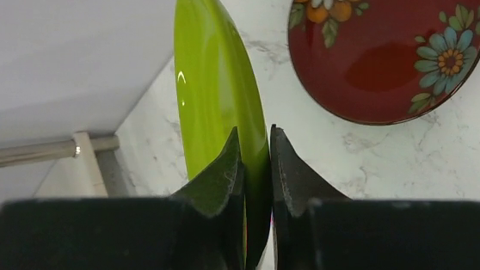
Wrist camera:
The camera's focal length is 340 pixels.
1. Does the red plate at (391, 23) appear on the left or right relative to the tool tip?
Right, judging by the image.
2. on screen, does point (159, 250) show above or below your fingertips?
Point (159, 250) appears below the fingertips in the image.
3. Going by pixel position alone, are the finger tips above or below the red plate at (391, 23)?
The finger tips appear below the red plate at (391, 23) in the camera image.
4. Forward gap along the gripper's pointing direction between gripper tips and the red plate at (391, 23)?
12.9 cm forward.
